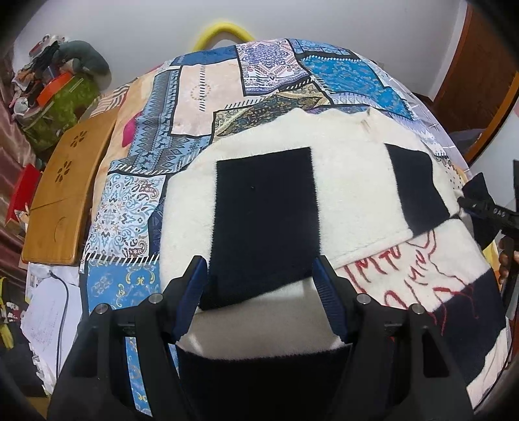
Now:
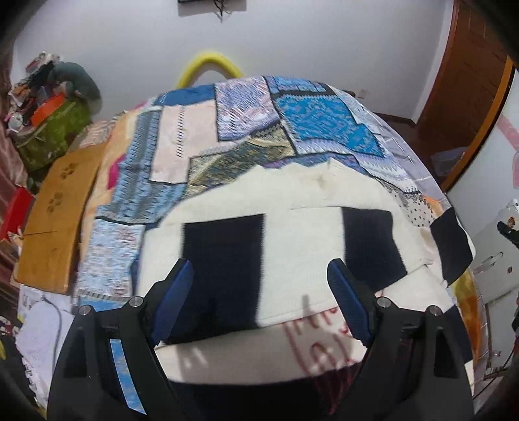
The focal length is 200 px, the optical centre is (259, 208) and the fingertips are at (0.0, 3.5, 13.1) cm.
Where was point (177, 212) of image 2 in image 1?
[207, 152]
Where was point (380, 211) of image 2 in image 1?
[423, 153]
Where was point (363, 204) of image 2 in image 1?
[406, 149]
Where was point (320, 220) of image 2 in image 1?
[370, 154]
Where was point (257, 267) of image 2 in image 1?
[309, 201]
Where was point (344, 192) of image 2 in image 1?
[387, 136]
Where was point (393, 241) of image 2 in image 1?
[434, 186]
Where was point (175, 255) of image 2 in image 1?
[207, 197]
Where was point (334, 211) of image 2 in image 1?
[382, 147]
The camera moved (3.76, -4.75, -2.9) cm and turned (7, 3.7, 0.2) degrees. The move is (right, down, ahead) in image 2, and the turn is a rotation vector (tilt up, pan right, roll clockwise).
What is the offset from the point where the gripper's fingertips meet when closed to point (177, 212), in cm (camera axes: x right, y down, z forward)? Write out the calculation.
Match in image 1: (207, 152)
Lens distortion: too large to triangulate
Depth ≈ 26.2 cm
Right of the camera ≈ -11.5 cm
Down from the camera ≈ 0.5 cm
Offset = (right, down, depth) − fingertips = (-11.5, 0.5, 26.2) − (0.0, 3.5, 13.1) = (-11.5, -3.0, 13.1) cm
If I closed now, would that point be between the fingertips? no
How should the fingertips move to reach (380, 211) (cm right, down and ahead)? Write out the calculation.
Match in image 1: (423, 153)
Lens distortion: too large to triangulate
Depth ≈ 26.3 cm
Right of the camera ≈ 18.2 cm
Down from the camera ≈ 0.4 cm
Offset = (right, down, depth) − fingertips = (18.2, 0.4, 26.3) − (0.0, 3.5, 13.1) = (18.2, -3.1, 13.2) cm
If I closed now, would that point be between the fingertips? no
